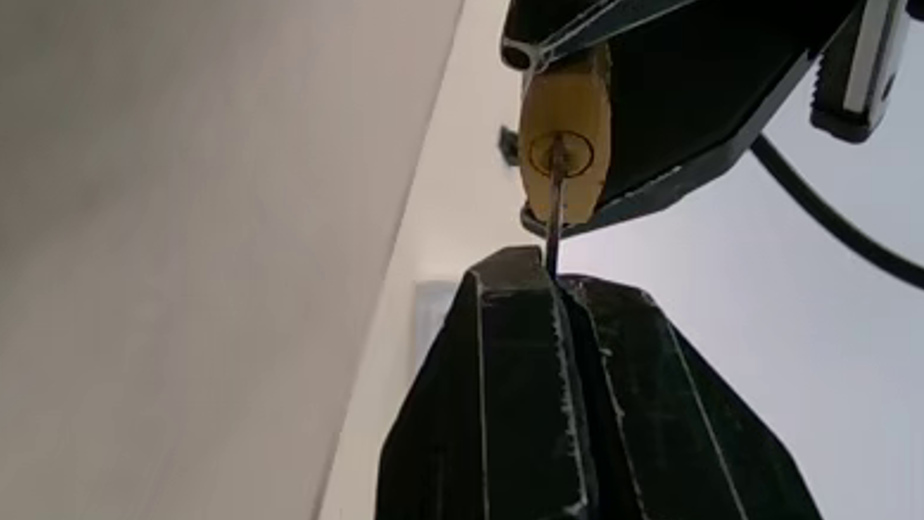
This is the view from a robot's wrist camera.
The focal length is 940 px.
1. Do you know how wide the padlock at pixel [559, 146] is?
1.0 centimetres
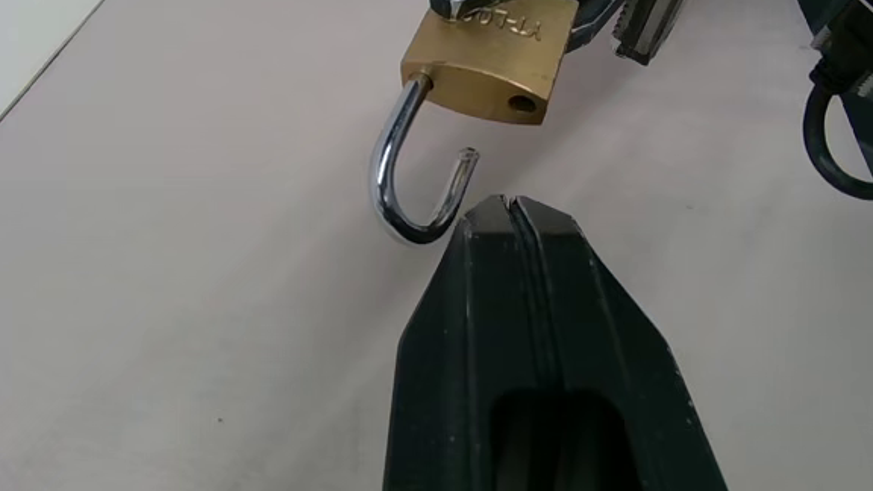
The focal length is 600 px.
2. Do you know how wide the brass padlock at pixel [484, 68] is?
2.3 centimetres
